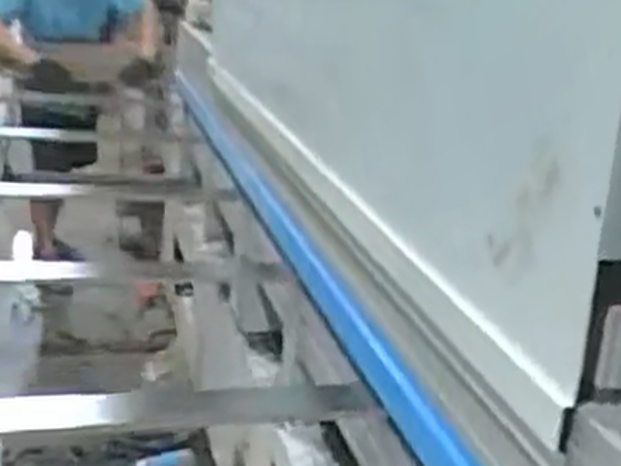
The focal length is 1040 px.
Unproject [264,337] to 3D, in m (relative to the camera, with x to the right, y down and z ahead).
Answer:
(-0.108, 0.244, 2.458)

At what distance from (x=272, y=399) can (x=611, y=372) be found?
2.166ft

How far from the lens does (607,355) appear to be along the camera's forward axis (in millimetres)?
878

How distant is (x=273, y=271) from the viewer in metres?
2.14

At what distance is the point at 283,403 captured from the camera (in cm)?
144.3

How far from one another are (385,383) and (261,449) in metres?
0.69

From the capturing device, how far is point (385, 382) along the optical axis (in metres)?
1.85

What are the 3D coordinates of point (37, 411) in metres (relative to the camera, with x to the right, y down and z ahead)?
(-0.336, 0.221, 1.322)

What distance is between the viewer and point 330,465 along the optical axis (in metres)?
1.91

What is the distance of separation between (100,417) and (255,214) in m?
1.64

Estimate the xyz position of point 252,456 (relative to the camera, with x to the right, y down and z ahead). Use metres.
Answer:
(-0.135, 0.530, 2.488)

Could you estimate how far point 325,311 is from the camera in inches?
80.55

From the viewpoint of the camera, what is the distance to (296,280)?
80.27 inches

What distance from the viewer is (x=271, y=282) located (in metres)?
2.17

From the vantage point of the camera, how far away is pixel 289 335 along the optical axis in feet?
7.51

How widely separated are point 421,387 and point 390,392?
36.2 cm
